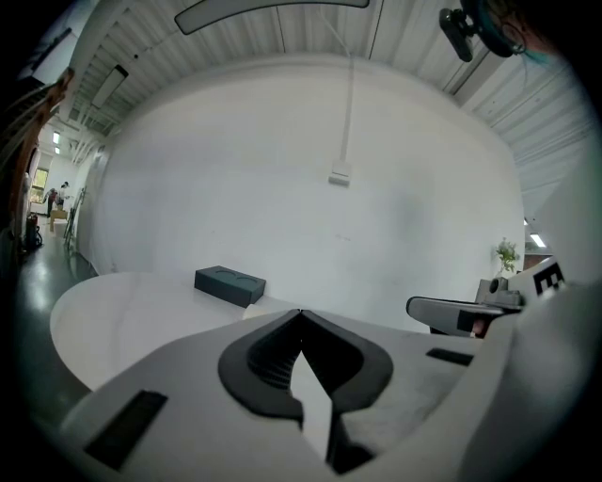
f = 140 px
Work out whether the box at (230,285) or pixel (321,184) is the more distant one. Pixel (321,184).
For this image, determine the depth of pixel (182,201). 24.4 inches.
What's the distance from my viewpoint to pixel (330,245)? 22.1 inches.
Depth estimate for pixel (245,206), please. 23.3 inches.
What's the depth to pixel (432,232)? 21.0 inches.
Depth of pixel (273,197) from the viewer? 23.0 inches.
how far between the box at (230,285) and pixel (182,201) 22.6 inches.
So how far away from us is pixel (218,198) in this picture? 23.7 inches.
